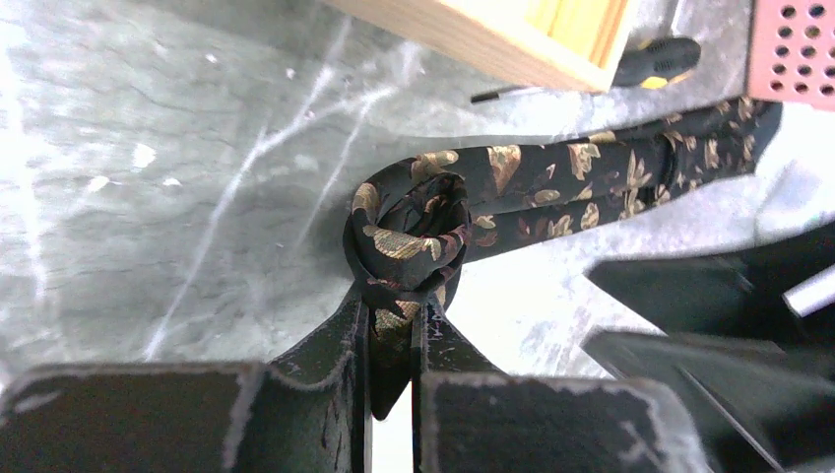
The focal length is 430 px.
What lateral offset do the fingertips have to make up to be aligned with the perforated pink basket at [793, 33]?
right by 27.6cm
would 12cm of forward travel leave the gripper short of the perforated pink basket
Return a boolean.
true
